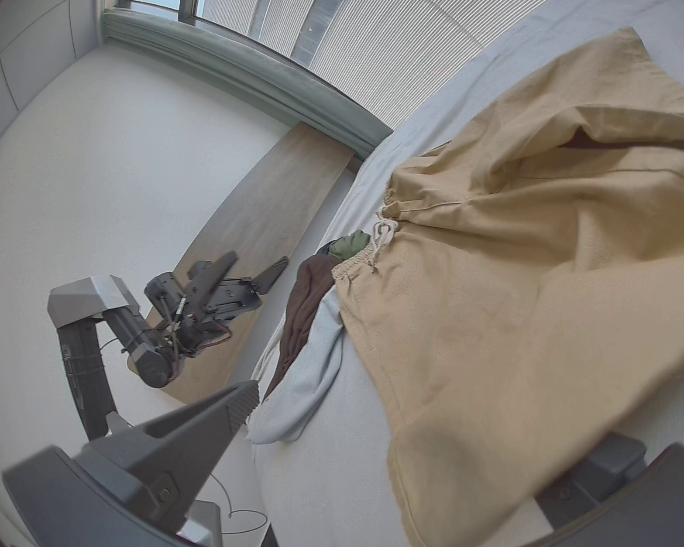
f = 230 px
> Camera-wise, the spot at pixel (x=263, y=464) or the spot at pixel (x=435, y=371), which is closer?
the spot at pixel (x=435, y=371)
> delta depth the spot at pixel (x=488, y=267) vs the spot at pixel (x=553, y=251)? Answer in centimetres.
around 5.2 centimetres
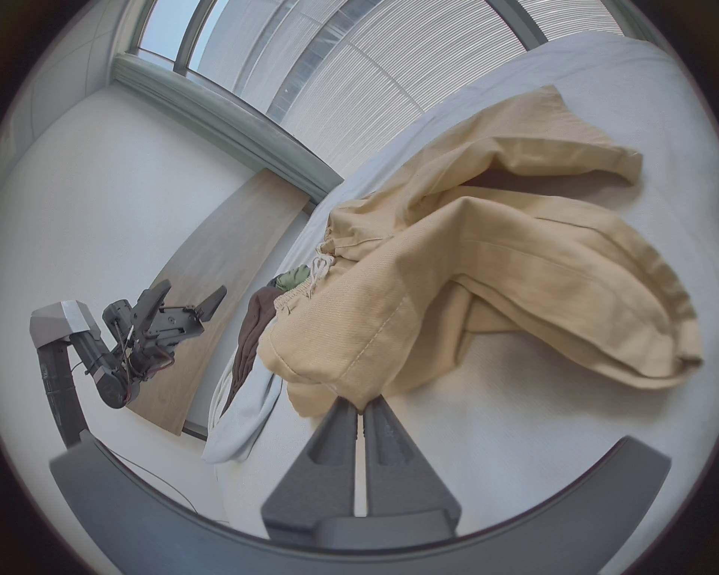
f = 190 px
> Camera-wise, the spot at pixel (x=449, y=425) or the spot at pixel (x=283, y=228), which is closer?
the spot at pixel (x=449, y=425)
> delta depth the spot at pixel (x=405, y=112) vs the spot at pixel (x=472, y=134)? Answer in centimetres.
around 59.0 centimetres
